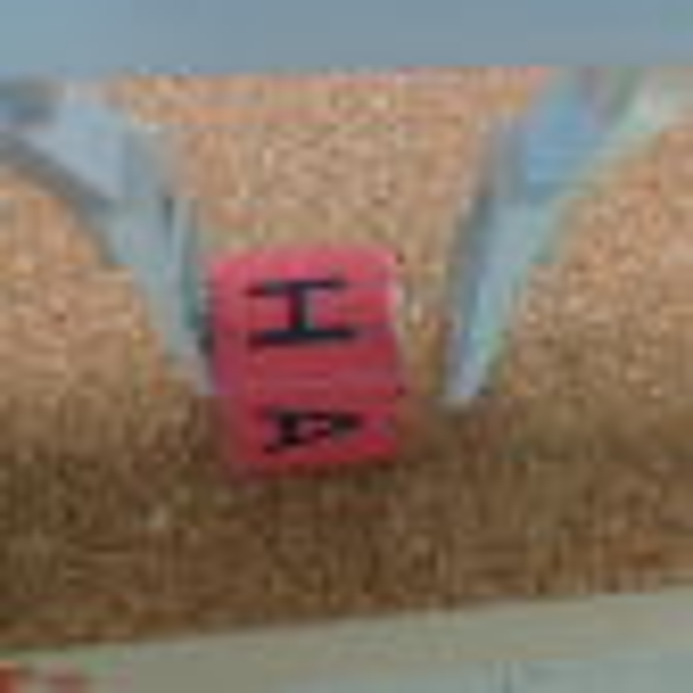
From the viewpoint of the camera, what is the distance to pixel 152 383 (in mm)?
193

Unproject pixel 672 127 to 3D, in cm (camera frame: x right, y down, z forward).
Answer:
(8.6, -6.0, 23.8)

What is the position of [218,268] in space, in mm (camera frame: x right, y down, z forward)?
(-27, -16, 170)

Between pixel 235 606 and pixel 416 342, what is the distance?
71 mm

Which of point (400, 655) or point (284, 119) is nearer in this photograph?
point (400, 655)

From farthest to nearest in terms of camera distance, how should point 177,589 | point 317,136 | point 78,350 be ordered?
point 317,136 > point 78,350 > point 177,589

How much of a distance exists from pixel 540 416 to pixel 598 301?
3.6cm

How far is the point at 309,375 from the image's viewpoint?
6.13 inches

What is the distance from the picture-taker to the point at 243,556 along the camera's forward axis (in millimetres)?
170

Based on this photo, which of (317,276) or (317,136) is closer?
(317,276)

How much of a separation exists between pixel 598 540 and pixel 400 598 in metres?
0.040

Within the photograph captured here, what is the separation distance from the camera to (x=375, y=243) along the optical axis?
0.216 m

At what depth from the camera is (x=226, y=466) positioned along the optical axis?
18.1 centimetres

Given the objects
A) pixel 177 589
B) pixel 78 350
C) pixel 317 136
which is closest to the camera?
pixel 177 589

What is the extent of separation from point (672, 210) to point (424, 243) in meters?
0.063

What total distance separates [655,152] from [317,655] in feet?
0.506

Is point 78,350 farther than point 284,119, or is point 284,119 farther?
point 284,119

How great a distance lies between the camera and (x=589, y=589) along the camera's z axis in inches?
6.51

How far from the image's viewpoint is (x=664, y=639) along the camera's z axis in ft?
0.613

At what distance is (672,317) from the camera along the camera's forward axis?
20.1 centimetres

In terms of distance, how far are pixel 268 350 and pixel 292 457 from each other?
27 millimetres

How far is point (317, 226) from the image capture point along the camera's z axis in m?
0.219

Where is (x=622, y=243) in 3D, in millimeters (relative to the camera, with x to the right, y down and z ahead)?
(66, -26, 214)
